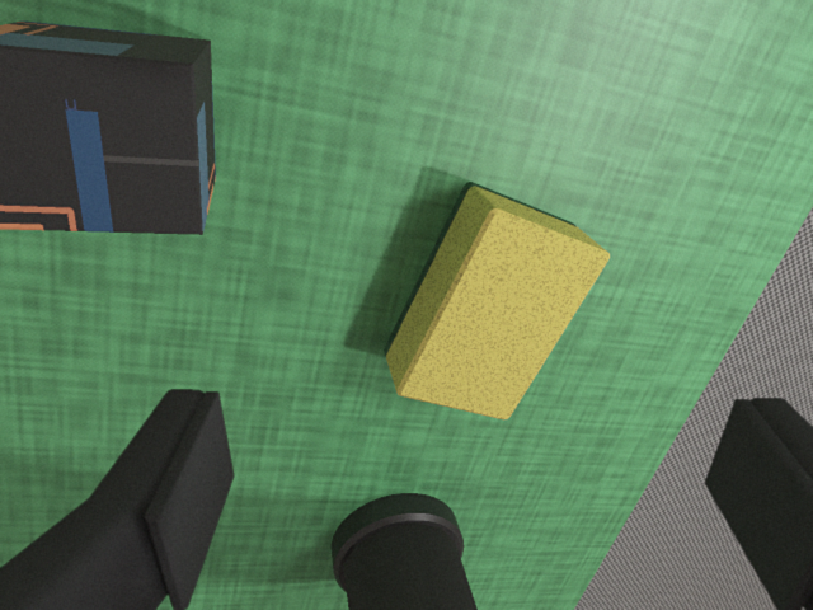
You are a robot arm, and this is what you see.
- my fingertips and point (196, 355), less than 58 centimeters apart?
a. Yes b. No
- a
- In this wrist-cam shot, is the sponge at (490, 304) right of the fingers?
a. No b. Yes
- b
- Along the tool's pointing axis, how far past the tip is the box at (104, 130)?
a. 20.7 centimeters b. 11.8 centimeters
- b
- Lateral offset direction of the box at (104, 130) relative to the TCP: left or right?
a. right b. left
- b
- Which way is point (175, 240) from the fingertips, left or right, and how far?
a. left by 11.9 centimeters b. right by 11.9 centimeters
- a
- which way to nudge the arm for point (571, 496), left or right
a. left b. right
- b
